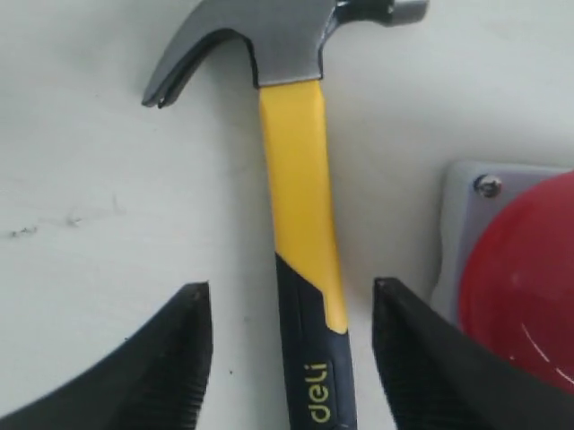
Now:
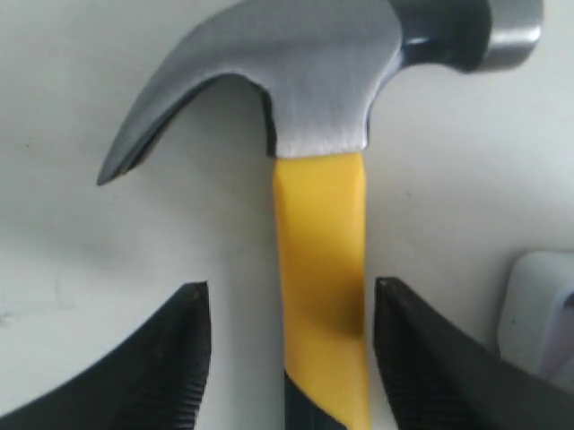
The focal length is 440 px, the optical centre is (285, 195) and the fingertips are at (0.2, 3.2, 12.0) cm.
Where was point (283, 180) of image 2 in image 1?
[265, 102]
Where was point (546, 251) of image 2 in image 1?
[466, 160]
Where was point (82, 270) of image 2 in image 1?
[131, 185]
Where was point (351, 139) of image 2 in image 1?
[309, 70]
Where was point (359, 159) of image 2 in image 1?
[317, 85]
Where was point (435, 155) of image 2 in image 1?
[379, 90]
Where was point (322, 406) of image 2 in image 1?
[303, 276]
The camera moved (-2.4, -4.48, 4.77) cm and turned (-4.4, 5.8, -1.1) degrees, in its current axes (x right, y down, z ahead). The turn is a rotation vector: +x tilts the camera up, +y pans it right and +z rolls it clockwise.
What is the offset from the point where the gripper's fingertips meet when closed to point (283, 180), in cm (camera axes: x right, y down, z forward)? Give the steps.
Match in image 1: (265, 102)
Lens distortion: small
With the camera's turn undone = (265, 102) rotated by (4.4, -5.8, 1.1) degrees = (221, 64)
Shift in y = 64 - 180 = -116 px
Pixels from centre = 64 - 195 = -131 px
Depth = (focal length * move down - pixels from centre * move ahead) / shift = (440 * (-4.48) - (-131) * 4.77) / (-116) = (-1971.2 - (-624.87)) / (-116) = -1346.33 / (-116) = 11.6 cm
Right of the camera = (x - centre x) * depth / focal length = (283 - 285) * 11.6 / 440 = -0.1 cm
Down from the camera = (y - centre y) * depth / focal length = (180 - 195) * 11.6 / 440 = -0.4 cm
Offset = (right, down, depth) - fingertips = (-0.1, -0.4, 11.6) - (0.2, 3.2, 12.0) = (-0.3, -3.6, -0.4) cm
If I closed now, would that point be between the fingertips? no
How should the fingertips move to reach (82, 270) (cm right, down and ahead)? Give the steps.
Match in image 1: (131, 185)
Lens distortion: small
With the camera's turn undone = (131, 185) rotated by (4.4, -5.8, 1.1) degrees = (79, 146)
Shift in y = 146 - 270 = -124 px
Pixels from centre = 146 - 195 = -49 px
Depth = (focal length * move down - pixels from centre * move ahead) / shift = (440 * (-4.48) - (-49) * 4.77) / (-124) = (-1971.2 - (-233.73)) / (-124) = -1737.47 / (-124) = 14.0 cm
Right of the camera = (x - centre x) * depth / focal length = (82 - 285) * 14.0 / 440 = -6.5 cm
Down from the camera = (y - centre y) * depth / focal length = (270 - 195) * 14.0 / 440 = 2.4 cm
Offset = (right, down, depth) - fingertips = (-6.5, 2.4, 14.0) - (0.2, 3.2, 12.0) = (-6.7, -0.8, 2.0) cm
If I closed now, would that point be between the fingertips? no
